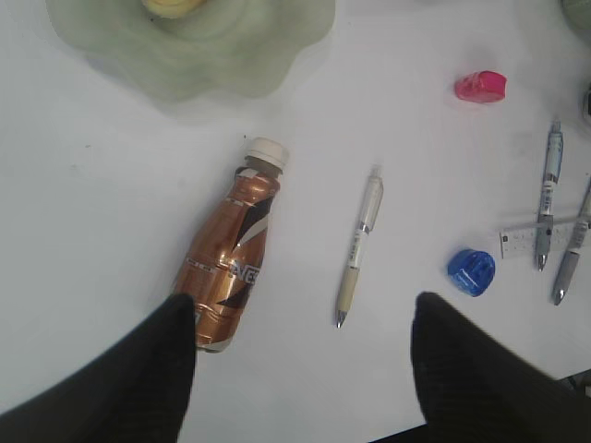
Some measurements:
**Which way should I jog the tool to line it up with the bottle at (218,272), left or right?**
Left

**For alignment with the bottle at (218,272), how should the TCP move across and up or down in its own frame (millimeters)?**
Left by 59 mm; down by 89 mm

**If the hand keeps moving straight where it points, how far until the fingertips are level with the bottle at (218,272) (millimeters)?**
186 mm

